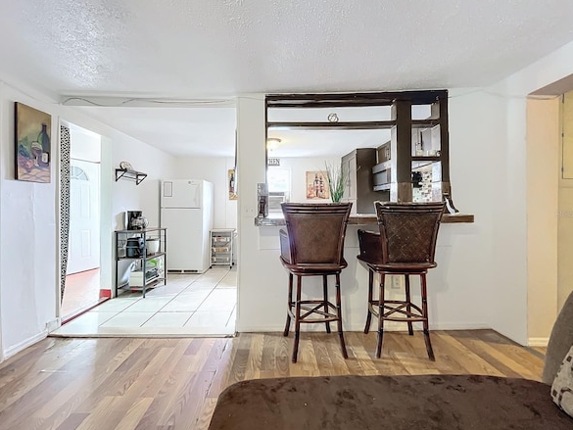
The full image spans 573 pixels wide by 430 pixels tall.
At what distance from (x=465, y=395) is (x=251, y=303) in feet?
6.54

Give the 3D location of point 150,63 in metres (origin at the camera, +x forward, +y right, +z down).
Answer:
(2.15, -0.93, -1.04)

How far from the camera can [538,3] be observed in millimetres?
1587

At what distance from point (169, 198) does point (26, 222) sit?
2997mm

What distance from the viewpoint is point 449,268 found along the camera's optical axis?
2797 mm

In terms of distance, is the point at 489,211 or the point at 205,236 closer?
the point at 489,211

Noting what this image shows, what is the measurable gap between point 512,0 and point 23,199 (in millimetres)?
3357

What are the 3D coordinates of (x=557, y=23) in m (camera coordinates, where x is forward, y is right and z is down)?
(1.79, 1.49, -1.05)

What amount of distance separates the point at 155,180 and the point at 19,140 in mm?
2924

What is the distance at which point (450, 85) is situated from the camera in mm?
2671

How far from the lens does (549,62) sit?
2177mm

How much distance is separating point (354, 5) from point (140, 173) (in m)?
3.71

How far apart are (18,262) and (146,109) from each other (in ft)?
5.70

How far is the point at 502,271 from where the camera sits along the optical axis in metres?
2.67

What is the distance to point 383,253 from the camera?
223 centimetres

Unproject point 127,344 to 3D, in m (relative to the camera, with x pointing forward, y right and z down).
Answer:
(2.52, -1.27, 1.03)

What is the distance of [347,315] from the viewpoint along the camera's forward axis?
280 cm

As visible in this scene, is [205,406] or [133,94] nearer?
[205,406]

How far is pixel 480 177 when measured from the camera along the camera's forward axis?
9.08 feet

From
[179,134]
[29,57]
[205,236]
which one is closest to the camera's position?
[29,57]

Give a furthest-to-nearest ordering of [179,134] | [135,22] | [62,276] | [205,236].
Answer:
[205,236] → [179,134] → [62,276] → [135,22]

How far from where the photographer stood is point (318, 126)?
287 cm
